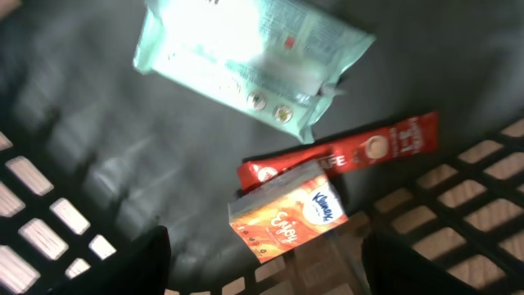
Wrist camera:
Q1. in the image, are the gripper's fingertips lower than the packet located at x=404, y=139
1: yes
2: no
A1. 1

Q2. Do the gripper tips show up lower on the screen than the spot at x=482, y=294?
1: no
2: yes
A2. 1

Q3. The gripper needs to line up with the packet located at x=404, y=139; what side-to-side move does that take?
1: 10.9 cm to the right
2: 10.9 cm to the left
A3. 1

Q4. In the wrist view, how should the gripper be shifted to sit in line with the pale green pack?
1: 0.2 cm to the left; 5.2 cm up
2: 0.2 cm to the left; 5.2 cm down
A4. 1

